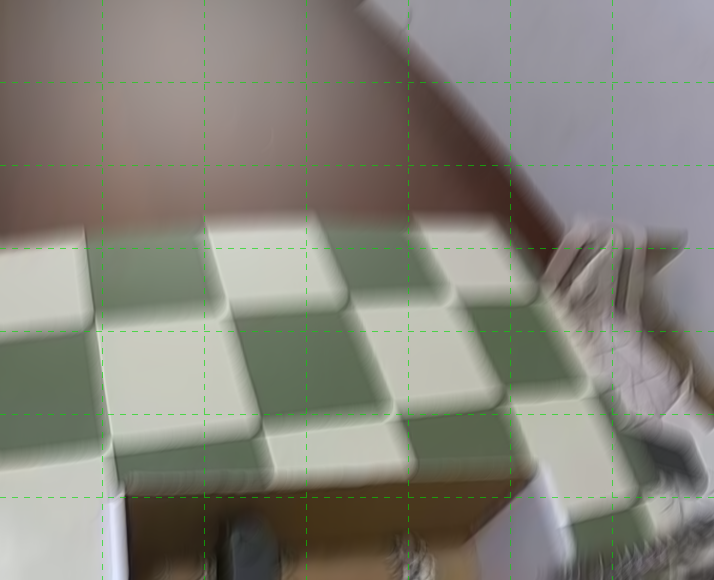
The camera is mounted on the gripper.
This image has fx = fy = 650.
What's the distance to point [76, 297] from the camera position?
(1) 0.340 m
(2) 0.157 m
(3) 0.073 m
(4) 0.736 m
(1)
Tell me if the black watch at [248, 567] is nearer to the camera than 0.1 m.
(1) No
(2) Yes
(1)
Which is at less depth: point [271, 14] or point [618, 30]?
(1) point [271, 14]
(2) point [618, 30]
(2)
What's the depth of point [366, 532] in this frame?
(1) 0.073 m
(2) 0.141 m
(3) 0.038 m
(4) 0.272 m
(4)
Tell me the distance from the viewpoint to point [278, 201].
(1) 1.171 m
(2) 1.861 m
(1)
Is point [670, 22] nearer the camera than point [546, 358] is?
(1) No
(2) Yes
(1)
